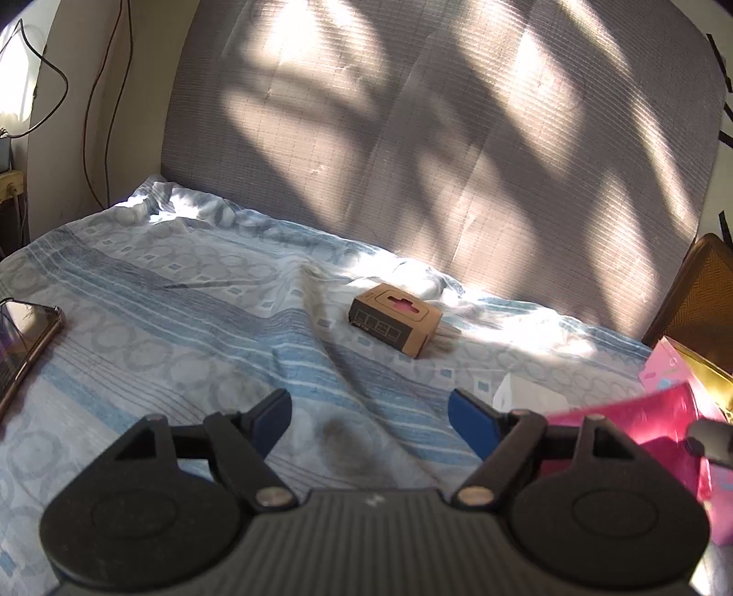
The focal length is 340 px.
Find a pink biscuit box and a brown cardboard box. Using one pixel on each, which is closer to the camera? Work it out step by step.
Pink biscuit box: pixel (665, 369), depth ≈ 31.9 cm
Brown cardboard box: pixel (385, 311), depth ≈ 26.8 cm
Comparison: 26.8 < 31.9
Closer: brown cardboard box
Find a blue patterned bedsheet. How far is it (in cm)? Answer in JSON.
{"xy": [197, 303], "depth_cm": 23.8}
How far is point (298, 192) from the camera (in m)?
0.396
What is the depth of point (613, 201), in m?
0.346
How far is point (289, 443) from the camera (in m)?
0.164
